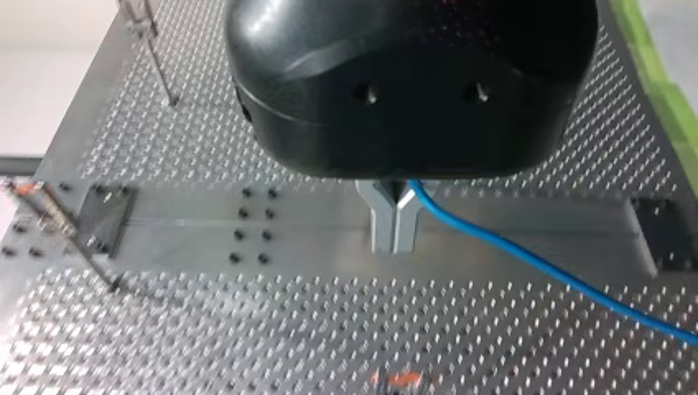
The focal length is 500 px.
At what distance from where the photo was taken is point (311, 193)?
0.591 meters

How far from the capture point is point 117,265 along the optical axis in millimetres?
530

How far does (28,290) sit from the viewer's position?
511mm

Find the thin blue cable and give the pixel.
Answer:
(532, 259)

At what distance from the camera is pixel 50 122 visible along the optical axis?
5.230 feet

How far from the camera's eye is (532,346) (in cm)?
48.0

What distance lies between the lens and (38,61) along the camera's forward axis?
1.759 m

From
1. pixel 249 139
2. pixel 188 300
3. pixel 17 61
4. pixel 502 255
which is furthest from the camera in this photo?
pixel 17 61

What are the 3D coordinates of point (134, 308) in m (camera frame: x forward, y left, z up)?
(0.502, 0.220, -0.096)

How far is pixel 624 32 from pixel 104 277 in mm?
807

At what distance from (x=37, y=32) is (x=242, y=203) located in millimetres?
1618

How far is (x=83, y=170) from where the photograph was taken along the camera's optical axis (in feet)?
1.985

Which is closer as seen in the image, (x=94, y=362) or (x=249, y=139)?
(x=94, y=362)

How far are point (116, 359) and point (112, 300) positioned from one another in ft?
0.209

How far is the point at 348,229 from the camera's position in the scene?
56.2 cm

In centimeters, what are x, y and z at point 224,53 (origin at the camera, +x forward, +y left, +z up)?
(74.2, 19.2, 23.6)

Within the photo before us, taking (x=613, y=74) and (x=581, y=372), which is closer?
(x=581, y=372)

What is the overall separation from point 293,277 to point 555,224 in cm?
29.8
